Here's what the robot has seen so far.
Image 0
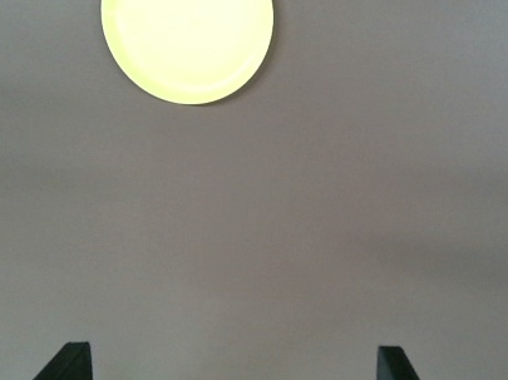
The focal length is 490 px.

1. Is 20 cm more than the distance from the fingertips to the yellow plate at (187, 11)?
no
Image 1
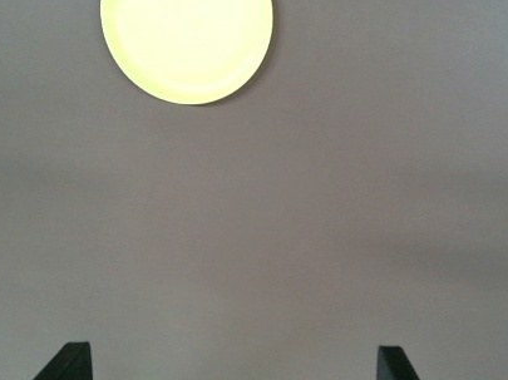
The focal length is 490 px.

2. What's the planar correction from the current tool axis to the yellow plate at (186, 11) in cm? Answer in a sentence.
Shift 7.8 cm left and 20.0 cm up.
